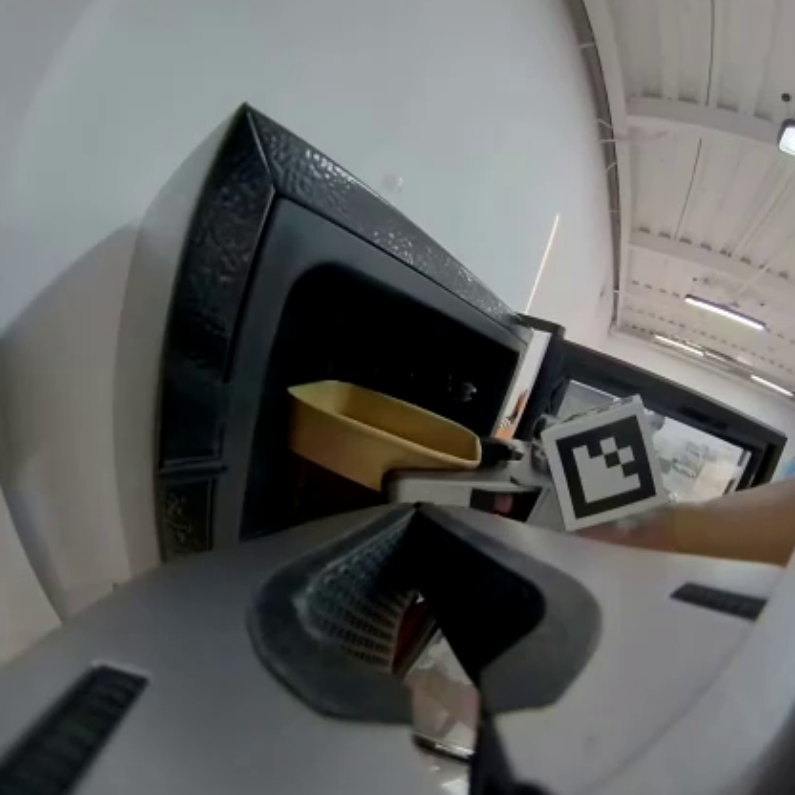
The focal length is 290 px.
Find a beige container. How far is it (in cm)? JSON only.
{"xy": [354, 430], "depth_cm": 20.2}
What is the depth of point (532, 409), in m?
0.327
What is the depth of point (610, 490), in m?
0.141
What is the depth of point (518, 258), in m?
1.075
